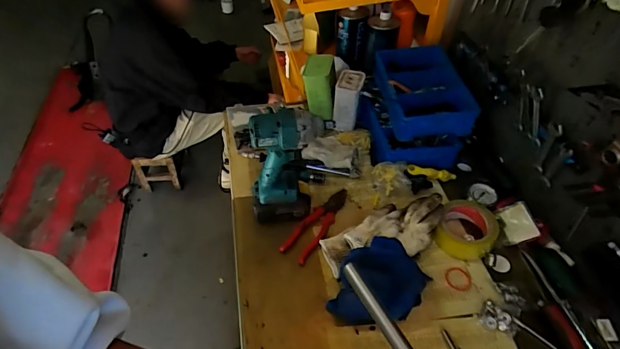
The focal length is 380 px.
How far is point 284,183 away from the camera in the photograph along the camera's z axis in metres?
0.73

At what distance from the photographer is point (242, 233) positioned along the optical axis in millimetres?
760

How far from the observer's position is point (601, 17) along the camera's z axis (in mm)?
604

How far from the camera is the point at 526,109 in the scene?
743mm

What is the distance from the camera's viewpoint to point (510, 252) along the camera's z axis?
0.75m

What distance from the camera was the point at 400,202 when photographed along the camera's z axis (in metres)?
0.83

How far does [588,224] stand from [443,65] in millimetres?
427

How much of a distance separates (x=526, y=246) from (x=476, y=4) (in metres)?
0.53

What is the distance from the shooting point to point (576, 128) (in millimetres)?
660

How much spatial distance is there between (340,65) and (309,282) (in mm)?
600

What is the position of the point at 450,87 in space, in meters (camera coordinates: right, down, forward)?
(0.323, -0.203, 0.900)

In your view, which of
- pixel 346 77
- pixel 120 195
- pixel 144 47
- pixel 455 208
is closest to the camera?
pixel 455 208

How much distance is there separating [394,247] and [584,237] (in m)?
0.32

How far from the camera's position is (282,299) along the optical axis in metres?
0.66

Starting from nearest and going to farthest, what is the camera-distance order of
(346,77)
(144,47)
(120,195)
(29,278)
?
1. (29,278)
2. (346,77)
3. (144,47)
4. (120,195)

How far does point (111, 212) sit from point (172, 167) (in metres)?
0.36

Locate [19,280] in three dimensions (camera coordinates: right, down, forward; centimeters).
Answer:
(-21.6, 7.9, 27.3)

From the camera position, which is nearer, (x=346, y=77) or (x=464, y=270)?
(x=464, y=270)

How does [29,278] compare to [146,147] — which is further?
[146,147]

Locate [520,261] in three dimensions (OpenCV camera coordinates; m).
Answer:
(0.379, 0.157, 0.723)

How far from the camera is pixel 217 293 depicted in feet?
4.96

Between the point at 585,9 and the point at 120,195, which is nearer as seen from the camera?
the point at 585,9

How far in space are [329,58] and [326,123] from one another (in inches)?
12.06
